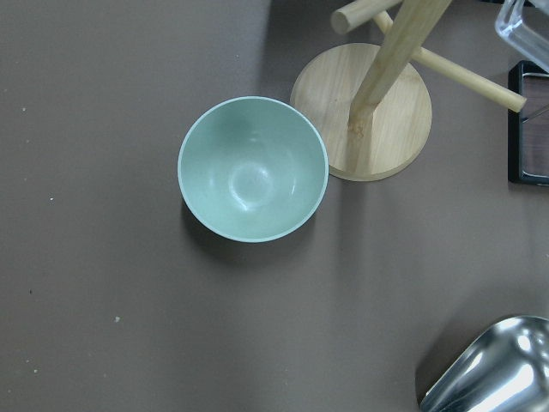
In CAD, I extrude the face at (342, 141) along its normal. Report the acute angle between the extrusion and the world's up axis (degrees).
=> 2 degrees
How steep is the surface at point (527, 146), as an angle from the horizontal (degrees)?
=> 7 degrees
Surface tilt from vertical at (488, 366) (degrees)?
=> 88 degrees
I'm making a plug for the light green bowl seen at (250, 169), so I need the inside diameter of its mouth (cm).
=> 12.5 cm
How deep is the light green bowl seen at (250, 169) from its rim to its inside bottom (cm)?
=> 4.6 cm
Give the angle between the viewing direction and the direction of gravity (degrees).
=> 9 degrees
